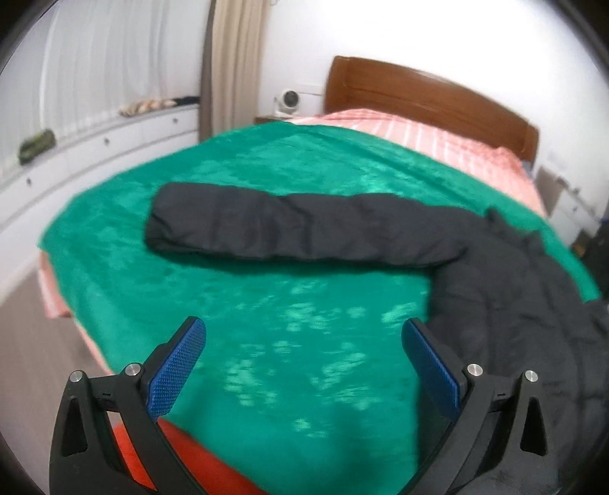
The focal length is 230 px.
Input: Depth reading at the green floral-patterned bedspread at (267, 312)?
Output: 21.8 cm
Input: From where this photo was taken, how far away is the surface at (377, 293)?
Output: 24.9 cm
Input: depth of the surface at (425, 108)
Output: 135.7 cm
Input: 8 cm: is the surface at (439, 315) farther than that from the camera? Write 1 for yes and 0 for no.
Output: 1
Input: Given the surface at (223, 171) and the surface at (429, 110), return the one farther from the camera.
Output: the surface at (429, 110)
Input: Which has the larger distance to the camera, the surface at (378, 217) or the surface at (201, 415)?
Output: the surface at (378, 217)
